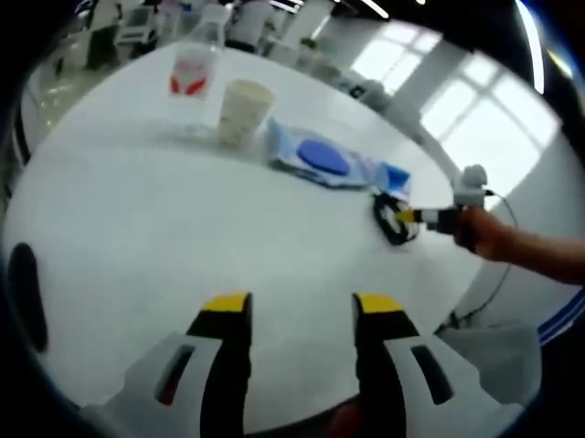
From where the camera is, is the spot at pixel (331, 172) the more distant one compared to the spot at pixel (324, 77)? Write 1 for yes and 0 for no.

0

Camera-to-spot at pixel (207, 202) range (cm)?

17.8 centimeters.

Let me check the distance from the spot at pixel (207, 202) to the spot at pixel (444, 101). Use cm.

308.0 centimeters.

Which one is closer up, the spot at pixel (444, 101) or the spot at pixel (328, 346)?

The spot at pixel (328, 346).

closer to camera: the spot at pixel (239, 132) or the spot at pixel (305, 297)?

The spot at pixel (305, 297).

